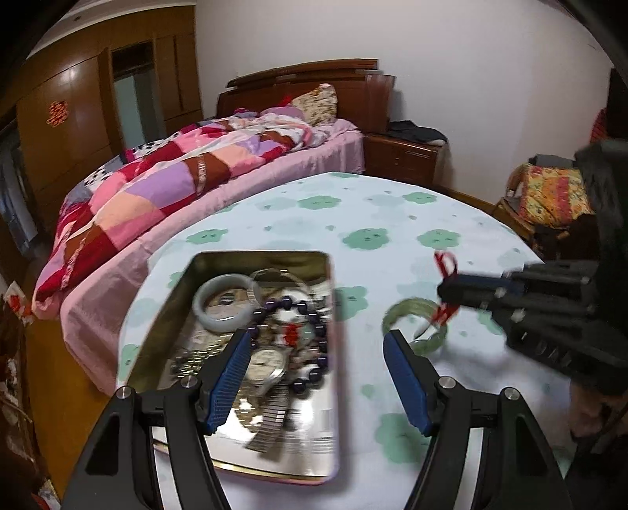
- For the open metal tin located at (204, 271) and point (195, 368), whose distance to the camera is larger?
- The open metal tin located at (204, 271) is farther.
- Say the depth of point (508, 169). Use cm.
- Approximately 123.4 centimeters.
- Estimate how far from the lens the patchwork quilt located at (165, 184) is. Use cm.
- 70.0 centimeters from the camera.
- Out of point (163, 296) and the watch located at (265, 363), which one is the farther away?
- Point (163, 296) is further away.
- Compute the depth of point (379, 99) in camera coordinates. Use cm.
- Estimated at 134.0 centimeters.
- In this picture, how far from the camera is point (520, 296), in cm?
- Roughly 9.9 centimeters from the viewpoint.
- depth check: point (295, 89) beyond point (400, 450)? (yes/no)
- Yes.
